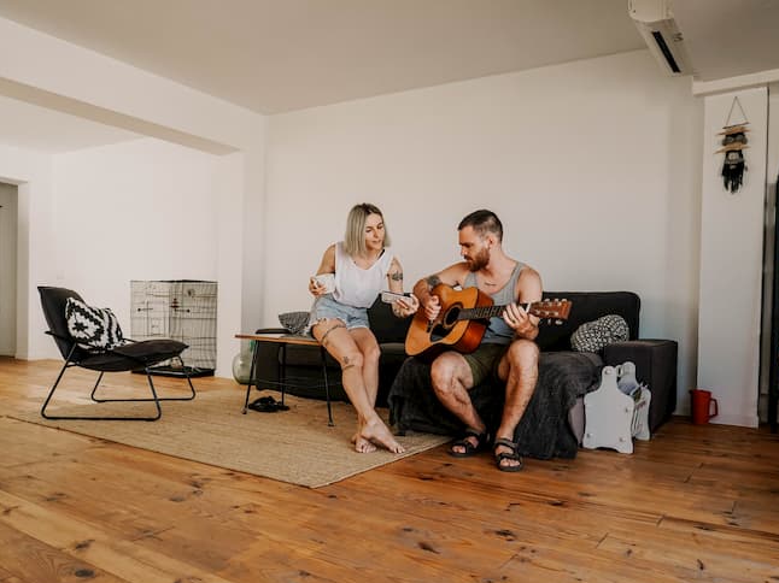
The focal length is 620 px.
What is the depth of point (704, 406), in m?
3.865
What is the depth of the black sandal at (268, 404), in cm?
404.7
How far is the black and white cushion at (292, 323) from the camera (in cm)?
473.4
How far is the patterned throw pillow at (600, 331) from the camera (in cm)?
350.4
